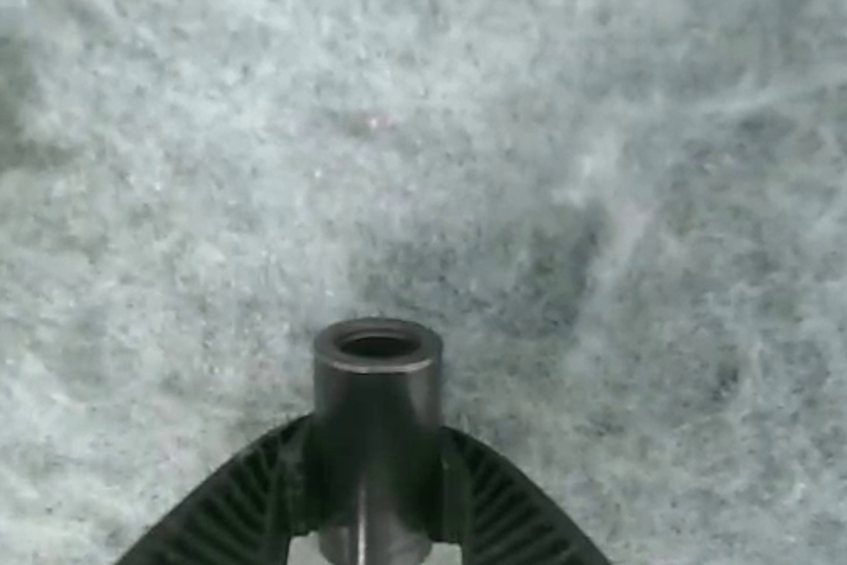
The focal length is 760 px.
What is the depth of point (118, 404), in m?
0.132
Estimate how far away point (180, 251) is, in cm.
12.7
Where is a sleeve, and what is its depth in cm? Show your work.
Location: (375, 389)
Opposite edges: (315, 447), (441, 447)
Apparent size = 441 − 315 = 126 px
True size ≈ 1.9 cm
Depth = focal length × true size / apparent size = 760 × 1.9 / 126 = 11.5 cm
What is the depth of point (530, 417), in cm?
13.4
